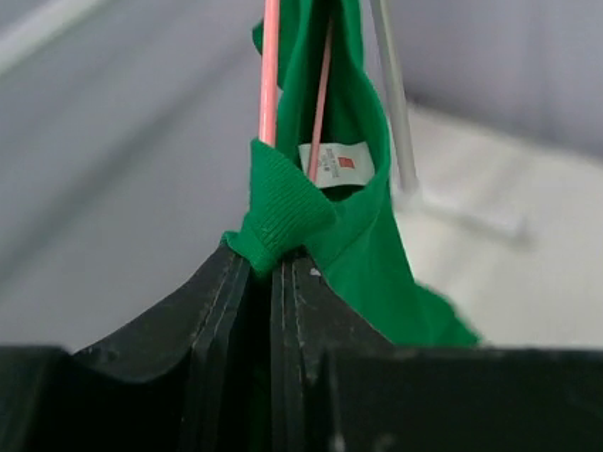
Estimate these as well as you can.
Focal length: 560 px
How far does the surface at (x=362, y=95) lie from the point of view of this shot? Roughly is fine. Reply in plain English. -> The camera is 20 centimetres from the surface at (x=362, y=95).
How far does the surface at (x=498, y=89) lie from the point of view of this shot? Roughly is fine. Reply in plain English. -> The camera is 91 centimetres from the surface at (x=498, y=89).
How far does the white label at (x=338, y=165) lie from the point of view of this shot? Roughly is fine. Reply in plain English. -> The camera is 19 centimetres from the white label at (x=338, y=165).
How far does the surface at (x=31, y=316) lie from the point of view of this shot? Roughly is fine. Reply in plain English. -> The camera is 65 centimetres from the surface at (x=31, y=316).
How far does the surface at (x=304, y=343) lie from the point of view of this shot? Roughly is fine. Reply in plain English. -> The camera is 8 centimetres from the surface at (x=304, y=343).
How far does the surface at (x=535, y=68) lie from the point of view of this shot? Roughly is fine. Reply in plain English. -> The camera is 84 centimetres from the surface at (x=535, y=68).
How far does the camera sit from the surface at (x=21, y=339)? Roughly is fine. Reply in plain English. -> The surface at (x=21, y=339) sits about 66 centimetres away.
